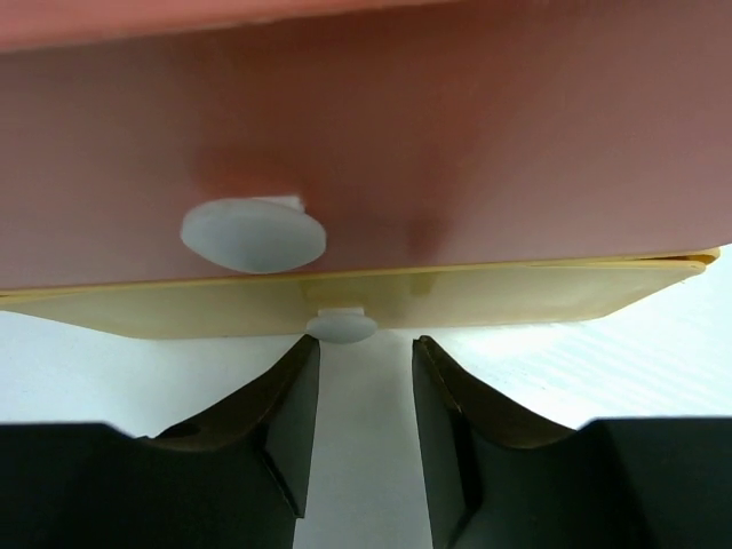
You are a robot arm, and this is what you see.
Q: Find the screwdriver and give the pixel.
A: I can't spot any screwdriver.
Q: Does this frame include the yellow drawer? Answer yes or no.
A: yes
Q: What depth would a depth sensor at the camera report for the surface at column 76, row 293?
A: 0.114 metres
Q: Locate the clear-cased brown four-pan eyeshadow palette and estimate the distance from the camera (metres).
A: I don't see the clear-cased brown four-pan eyeshadow palette anywhere in the frame.
